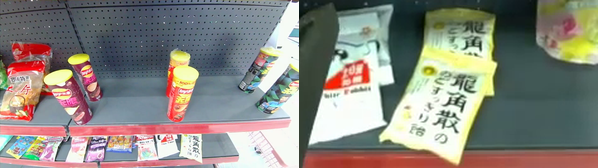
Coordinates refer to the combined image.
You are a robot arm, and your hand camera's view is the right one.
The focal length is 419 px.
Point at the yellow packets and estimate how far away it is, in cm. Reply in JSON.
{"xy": [453, 90], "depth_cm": 68.1}
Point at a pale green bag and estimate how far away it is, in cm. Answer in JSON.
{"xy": [590, 7], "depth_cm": 68.7}
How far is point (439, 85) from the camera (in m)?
0.69
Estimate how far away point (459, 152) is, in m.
0.61
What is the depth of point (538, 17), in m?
0.74
